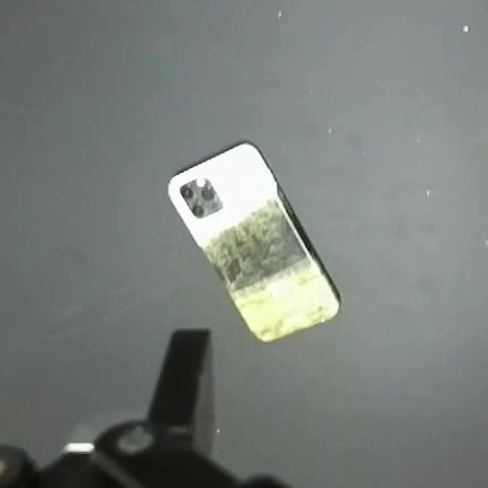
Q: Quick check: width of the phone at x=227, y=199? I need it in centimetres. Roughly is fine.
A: 7 cm.
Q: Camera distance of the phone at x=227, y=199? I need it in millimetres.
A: 612 mm.
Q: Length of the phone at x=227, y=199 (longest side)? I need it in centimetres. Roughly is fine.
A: 15 cm.
